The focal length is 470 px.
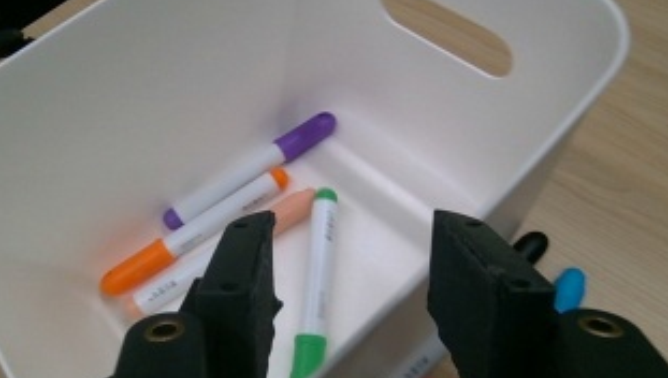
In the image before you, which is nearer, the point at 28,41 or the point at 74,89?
the point at 74,89

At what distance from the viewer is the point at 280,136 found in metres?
0.324

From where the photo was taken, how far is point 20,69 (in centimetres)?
19.1

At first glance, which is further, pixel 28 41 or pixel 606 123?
pixel 28 41

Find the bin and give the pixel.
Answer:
[589, 76]

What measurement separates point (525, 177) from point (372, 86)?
6.79 inches

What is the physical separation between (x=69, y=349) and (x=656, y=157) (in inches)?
14.43

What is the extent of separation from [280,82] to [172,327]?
0.827 feet

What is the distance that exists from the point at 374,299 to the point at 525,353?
0.199m

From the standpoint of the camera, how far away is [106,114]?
23.0cm

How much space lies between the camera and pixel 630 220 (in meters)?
0.284

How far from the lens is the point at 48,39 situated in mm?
193

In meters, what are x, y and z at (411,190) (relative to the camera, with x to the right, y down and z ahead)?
(0.049, 0.001, 0.299)

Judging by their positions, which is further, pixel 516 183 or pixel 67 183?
pixel 67 183

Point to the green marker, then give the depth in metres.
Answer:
(318, 280), 0.267 metres

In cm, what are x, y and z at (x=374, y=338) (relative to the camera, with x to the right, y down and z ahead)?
(1.1, 4.0, 12.4)

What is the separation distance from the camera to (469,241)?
85 millimetres

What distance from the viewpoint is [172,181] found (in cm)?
28.3

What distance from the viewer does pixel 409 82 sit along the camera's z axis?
0.910ft
